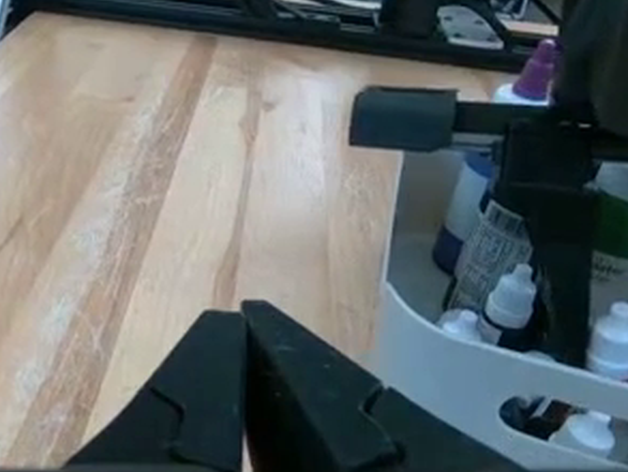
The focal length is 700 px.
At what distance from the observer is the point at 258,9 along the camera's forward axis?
64.5cm

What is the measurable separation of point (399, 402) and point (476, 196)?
282 millimetres

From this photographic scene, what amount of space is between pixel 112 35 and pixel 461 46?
1.044 ft

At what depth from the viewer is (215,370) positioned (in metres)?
0.080

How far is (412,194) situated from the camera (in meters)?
0.380

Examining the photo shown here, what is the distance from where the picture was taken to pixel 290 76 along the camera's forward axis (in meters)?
0.587

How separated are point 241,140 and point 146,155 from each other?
7.0cm

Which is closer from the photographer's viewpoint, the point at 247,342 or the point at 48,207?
the point at 247,342

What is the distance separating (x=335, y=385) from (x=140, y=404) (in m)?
0.022

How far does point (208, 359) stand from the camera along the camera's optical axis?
0.271 ft

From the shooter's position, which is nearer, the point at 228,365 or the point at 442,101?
the point at 228,365

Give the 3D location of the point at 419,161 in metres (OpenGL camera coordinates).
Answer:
(0.051, 0.038, -0.367)

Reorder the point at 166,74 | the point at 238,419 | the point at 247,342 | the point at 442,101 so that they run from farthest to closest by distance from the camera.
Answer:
the point at 166,74 > the point at 442,101 > the point at 247,342 > the point at 238,419

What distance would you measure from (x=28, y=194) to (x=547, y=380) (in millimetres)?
283

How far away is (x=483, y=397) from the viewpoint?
0.717ft

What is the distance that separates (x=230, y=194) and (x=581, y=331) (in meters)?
0.218

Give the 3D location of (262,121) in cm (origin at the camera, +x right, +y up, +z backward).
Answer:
(-3.8, 8.3, -50.5)

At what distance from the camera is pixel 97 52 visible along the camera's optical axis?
0.566 meters

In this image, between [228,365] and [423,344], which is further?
[423,344]

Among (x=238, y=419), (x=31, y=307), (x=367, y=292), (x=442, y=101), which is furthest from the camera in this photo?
(x=367, y=292)

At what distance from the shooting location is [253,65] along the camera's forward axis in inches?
23.34

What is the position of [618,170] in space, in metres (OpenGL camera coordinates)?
(0.115, 0.026, -0.296)

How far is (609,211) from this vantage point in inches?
11.75
